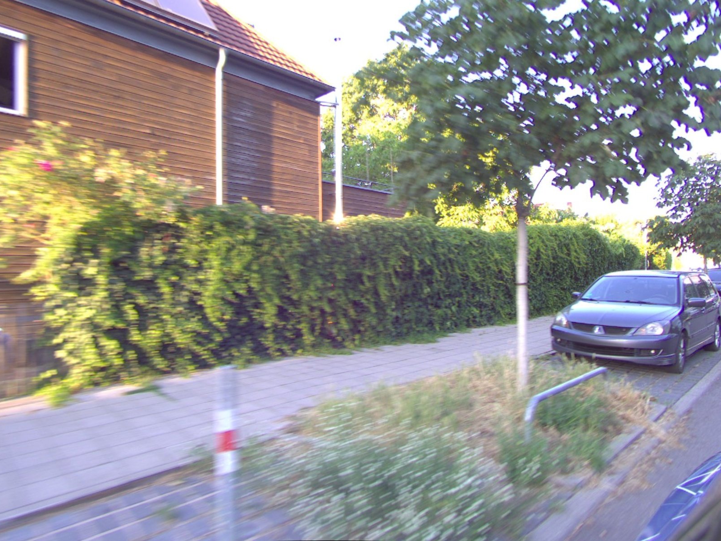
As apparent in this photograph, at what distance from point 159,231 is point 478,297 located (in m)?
7.60

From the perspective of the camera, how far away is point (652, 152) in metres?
4.01

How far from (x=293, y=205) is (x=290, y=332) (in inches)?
183

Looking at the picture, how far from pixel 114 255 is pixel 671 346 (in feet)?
24.6

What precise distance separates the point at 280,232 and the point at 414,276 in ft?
10.8

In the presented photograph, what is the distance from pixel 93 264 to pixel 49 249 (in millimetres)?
531

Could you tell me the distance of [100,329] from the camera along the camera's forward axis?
518 cm

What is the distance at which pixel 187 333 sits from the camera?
5.81 m

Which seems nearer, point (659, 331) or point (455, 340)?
point (659, 331)

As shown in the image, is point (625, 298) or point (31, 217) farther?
point (625, 298)

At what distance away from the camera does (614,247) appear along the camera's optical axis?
18.2m

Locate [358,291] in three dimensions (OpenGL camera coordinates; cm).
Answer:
(-5, -38, -812)

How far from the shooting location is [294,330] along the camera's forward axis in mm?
7382

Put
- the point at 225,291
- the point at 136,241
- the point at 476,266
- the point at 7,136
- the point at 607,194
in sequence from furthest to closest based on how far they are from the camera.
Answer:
the point at 476,266 → the point at 7,136 → the point at 225,291 → the point at 136,241 → the point at 607,194

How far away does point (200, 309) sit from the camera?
20.3ft

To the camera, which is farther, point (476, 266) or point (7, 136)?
point (476, 266)

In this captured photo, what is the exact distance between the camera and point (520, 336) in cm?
943

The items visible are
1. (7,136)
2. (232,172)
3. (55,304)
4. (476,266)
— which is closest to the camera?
(55,304)

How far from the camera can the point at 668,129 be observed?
4.07 metres

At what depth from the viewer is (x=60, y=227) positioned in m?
5.01

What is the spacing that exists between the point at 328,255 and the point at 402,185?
3407 mm

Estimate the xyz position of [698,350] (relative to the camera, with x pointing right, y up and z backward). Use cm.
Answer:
(595, -136, -834)

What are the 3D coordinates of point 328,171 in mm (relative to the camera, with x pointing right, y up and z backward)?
(-907, 2696, -12597)
